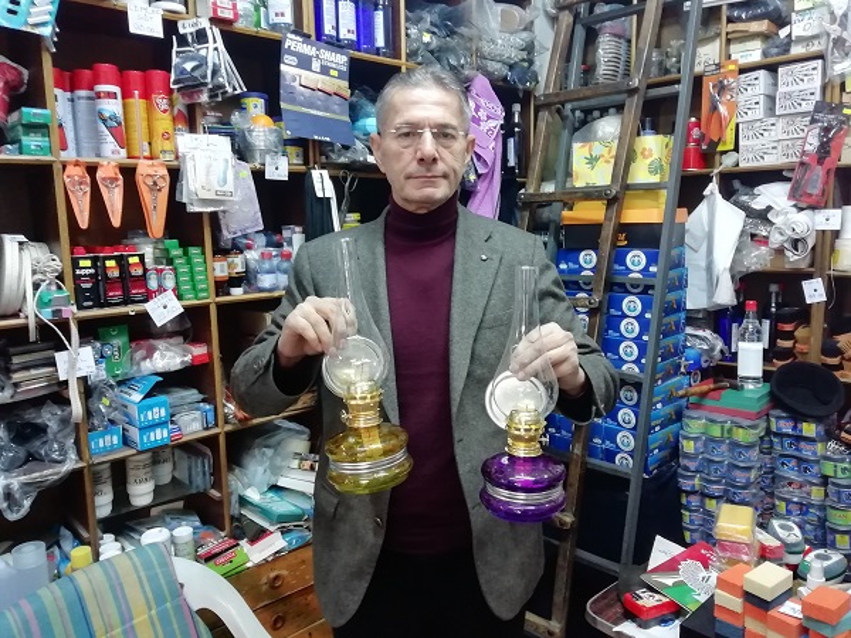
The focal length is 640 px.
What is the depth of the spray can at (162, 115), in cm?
162.6
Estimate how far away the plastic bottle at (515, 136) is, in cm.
251.4
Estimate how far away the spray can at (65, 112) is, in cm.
154.1
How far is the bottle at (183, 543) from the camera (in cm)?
164.8
